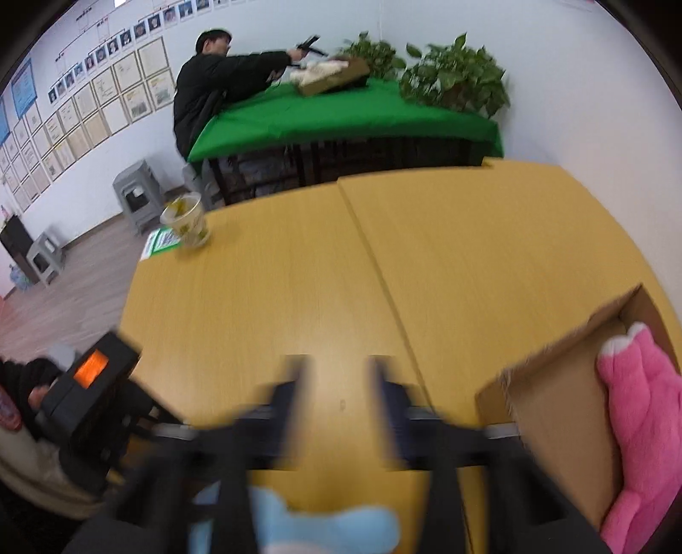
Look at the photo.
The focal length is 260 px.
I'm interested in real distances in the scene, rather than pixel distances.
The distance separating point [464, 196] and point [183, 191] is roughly 2046 mm.
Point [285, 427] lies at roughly 73 mm from the camera.
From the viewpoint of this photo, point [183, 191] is 1692 mm away.
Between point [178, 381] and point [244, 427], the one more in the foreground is point [244, 427].
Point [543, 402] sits 191 mm from the camera.
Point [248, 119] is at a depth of 740 mm.
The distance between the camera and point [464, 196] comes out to 390 mm.
